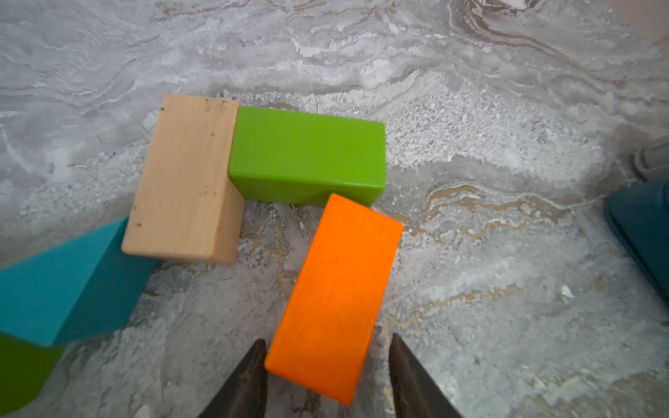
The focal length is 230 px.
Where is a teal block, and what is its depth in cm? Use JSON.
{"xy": [70, 292], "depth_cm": 7.1}
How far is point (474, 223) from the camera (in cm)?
12.3
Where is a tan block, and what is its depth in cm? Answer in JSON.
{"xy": [184, 224], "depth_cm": 7.9}
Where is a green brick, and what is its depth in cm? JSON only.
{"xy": [300, 157], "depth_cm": 8.9}
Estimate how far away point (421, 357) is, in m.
0.10
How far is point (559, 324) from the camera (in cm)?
11.5
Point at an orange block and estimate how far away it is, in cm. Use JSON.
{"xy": [319, 349], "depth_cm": 7.5}
